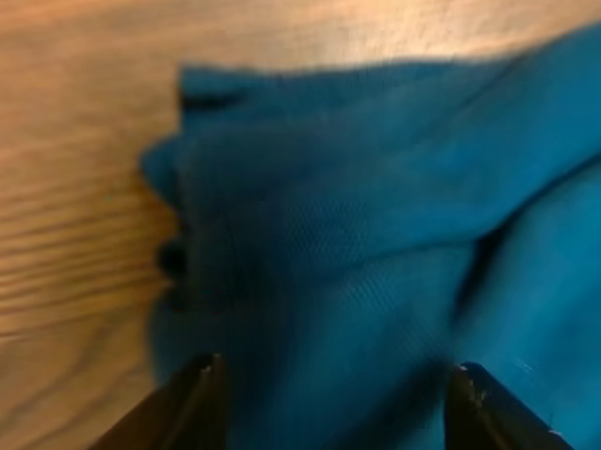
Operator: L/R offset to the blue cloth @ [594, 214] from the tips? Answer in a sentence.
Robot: The left/right gap between the gripper fingers and the blue cloth @ [594, 214] measures 66 mm to the right.
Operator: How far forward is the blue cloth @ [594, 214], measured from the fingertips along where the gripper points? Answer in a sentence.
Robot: The blue cloth @ [594, 214] lies ahead of the gripper tips, along the gripper axis, by 59 mm.
